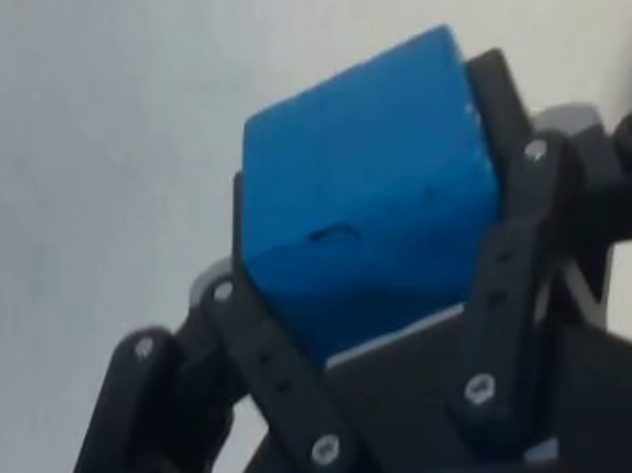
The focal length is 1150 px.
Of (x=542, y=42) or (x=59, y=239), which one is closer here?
(x=542, y=42)

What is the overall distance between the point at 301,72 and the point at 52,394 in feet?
0.645

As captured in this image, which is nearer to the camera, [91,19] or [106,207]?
[91,19]

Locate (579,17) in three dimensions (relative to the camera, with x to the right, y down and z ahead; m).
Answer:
(0.094, -0.078, 0.428)

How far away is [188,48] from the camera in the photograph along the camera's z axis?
16.74 inches

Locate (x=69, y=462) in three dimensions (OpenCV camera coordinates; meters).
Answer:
(-0.120, 0.109, 0.546)

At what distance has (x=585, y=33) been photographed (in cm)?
43.2

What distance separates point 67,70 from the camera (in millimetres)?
428

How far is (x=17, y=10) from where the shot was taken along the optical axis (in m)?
0.413

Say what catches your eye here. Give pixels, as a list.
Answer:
- blue cube [368, 210]

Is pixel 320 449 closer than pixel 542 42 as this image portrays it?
Yes

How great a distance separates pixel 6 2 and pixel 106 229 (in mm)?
101

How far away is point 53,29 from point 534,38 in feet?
0.570

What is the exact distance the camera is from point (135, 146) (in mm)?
447

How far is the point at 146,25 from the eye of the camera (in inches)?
16.51

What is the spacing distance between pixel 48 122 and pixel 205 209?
71mm

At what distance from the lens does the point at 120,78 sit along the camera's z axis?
43.0 cm

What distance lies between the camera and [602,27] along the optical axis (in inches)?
16.95
